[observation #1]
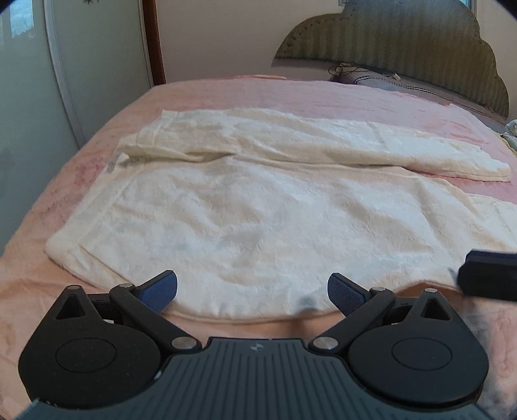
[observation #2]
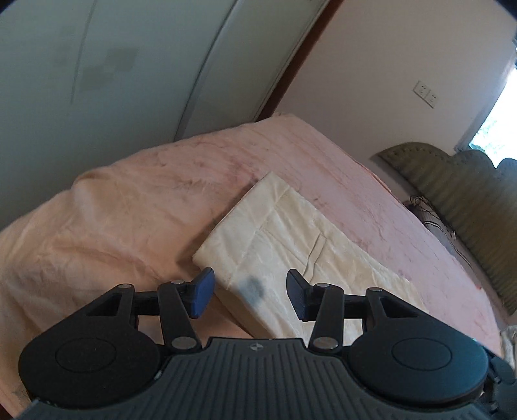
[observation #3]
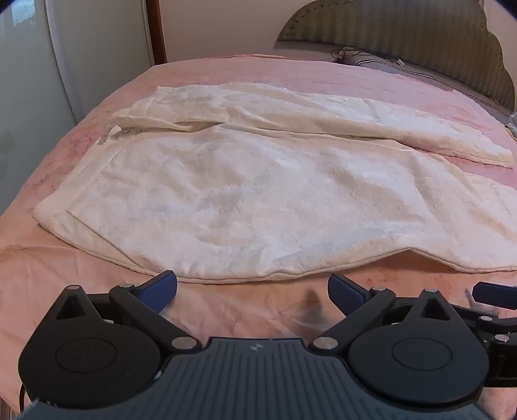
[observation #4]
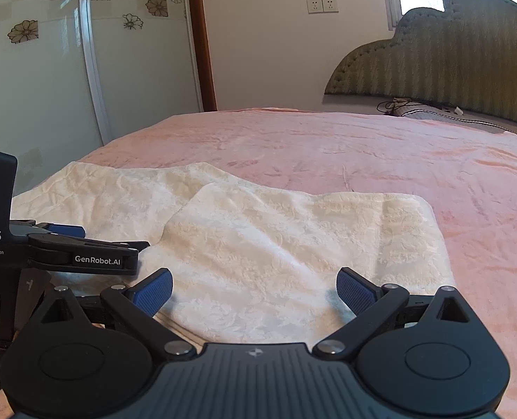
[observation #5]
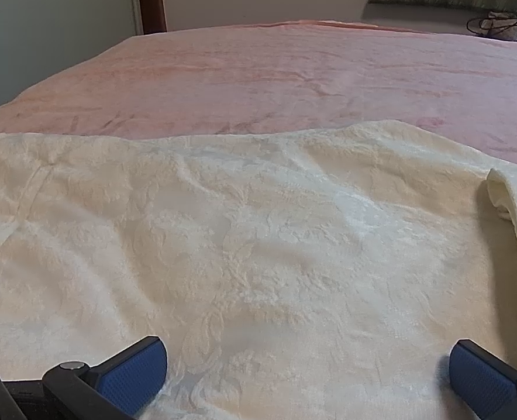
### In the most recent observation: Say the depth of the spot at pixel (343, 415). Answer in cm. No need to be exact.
Around 12 centimeters

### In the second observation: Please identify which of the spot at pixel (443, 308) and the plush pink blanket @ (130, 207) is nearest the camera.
The plush pink blanket @ (130, 207)

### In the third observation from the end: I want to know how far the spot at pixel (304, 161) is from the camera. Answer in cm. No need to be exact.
Around 27 centimeters

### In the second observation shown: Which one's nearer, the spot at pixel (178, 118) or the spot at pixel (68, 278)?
The spot at pixel (68, 278)

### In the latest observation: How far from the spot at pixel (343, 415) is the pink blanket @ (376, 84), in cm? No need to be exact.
Around 37 centimeters

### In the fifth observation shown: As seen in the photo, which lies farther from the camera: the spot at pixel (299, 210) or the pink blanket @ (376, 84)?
The pink blanket @ (376, 84)

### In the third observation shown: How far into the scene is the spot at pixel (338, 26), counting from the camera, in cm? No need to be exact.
Around 106 centimeters

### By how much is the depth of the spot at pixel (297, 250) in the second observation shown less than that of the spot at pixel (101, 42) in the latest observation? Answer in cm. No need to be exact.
101 centimeters

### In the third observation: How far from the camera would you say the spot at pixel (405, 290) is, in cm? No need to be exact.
Around 17 centimeters

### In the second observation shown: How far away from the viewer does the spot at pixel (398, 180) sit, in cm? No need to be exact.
Around 142 centimeters

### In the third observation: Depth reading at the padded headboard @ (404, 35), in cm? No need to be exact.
Around 99 centimeters

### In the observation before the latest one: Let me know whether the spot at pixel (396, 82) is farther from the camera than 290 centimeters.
No

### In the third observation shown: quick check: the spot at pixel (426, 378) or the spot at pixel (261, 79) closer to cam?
The spot at pixel (426, 378)

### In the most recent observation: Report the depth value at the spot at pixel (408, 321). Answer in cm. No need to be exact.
Around 15 centimeters

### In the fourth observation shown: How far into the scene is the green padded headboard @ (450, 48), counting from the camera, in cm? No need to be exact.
Around 92 centimeters

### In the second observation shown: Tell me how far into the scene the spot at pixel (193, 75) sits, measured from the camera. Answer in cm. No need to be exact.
Around 72 centimeters

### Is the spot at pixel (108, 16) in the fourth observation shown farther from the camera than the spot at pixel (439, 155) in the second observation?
No

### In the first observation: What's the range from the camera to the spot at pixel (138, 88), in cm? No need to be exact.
Around 118 centimeters

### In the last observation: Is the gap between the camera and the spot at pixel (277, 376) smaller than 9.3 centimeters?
No

